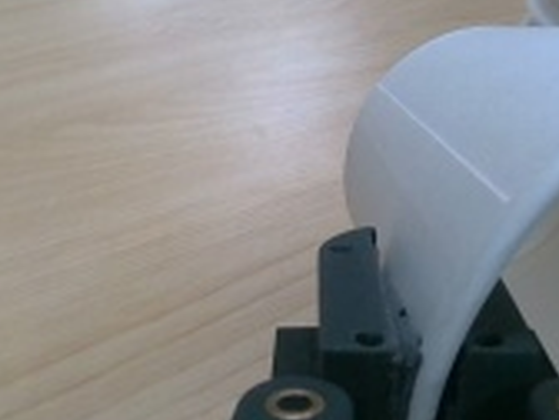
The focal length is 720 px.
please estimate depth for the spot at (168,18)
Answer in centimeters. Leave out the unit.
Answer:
36.3
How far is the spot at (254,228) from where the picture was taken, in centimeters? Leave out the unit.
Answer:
25.7
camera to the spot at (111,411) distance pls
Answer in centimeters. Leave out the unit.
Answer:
20.0
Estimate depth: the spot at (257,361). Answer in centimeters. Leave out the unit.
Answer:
21.5
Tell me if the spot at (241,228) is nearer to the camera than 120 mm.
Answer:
No
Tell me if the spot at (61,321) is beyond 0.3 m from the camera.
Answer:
No
